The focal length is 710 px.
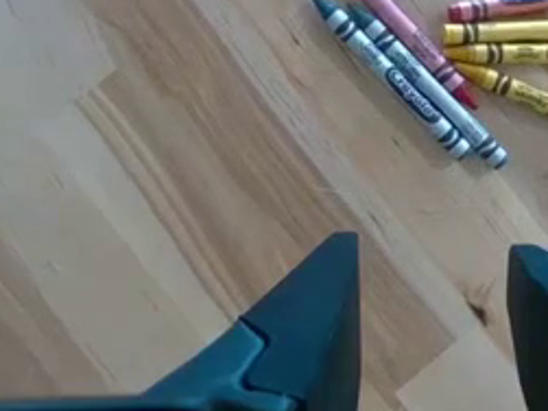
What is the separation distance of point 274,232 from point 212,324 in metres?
0.042

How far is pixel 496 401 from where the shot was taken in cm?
28.8

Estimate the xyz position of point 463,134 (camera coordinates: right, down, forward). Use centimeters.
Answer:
(7.7, -2.9, 28.0)

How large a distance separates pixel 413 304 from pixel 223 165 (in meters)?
0.095

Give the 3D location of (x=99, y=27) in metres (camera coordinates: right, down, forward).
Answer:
(-0.067, -0.070, 0.286)

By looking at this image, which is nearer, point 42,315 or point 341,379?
point 341,379

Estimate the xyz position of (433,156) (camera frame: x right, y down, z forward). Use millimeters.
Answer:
(66, -20, 287)

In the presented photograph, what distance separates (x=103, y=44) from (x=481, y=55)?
5.94 inches

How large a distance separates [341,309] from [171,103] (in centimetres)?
21.7

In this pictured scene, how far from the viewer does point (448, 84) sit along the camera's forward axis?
0.280 m

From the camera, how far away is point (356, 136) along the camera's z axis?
0.941 ft

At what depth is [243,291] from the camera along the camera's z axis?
11.32 inches

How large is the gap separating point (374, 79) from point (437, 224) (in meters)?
0.065

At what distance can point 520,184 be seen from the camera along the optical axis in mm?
287

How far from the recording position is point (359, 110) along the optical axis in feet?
0.940

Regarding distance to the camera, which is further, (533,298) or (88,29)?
(88,29)

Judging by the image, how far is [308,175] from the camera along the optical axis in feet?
0.942

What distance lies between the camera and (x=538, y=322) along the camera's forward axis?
89 millimetres

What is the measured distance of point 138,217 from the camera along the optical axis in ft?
0.941

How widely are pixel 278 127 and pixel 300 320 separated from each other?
21.3 centimetres
